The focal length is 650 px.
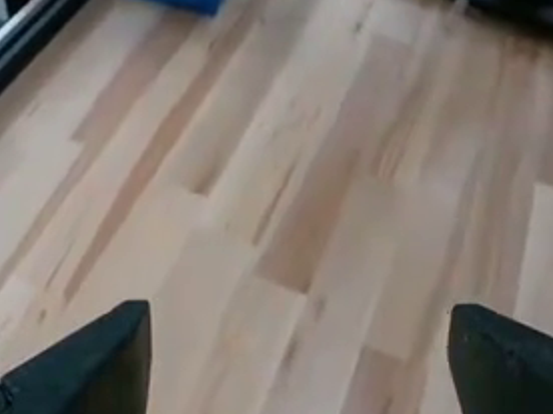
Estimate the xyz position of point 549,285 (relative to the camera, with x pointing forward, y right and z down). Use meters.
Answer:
(0.461, 0.191, 0.055)

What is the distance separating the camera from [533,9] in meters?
0.630

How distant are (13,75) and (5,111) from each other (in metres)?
0.037

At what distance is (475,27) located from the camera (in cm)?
63.5

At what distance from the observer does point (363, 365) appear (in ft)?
1.325

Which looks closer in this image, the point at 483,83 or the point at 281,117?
the point at 281,117

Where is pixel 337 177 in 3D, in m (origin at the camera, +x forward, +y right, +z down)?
(0.494, 0.045, -0.022)

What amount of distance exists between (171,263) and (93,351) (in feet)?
1.145

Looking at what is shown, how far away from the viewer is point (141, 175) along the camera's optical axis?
46.9 cm

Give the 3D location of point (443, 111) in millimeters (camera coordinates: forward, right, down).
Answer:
(555, 139, -80)

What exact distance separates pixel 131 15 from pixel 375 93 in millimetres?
226

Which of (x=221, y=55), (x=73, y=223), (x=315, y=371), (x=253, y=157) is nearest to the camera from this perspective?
(x=315, y=371)

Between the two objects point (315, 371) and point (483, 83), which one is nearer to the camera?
point (315, 371)

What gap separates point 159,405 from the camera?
37.0cm

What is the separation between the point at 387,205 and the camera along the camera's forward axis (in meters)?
0.485

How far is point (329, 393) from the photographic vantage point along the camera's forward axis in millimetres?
389

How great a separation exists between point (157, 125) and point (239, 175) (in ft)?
0.255

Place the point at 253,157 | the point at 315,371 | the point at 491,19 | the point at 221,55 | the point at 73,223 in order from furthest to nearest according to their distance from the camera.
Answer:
the point at 491,19, the point at 221,55, the point at 253,157, the point at 73,223, the point at 315,371

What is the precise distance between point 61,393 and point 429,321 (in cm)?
38.4

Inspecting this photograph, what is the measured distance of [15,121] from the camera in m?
0.483

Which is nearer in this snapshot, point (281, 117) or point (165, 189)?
point (165, 189)

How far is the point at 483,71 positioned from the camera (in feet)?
1.957

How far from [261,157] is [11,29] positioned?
0.237m
